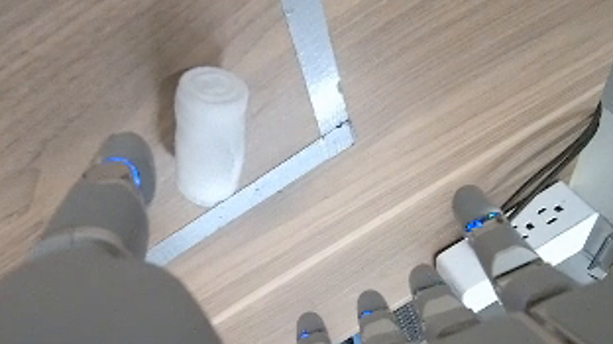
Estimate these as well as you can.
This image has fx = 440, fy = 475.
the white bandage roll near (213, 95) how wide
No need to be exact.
about 3 cm
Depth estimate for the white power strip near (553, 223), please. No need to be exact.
about 41 cm
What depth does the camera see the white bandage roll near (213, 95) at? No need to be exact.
about 18 cm
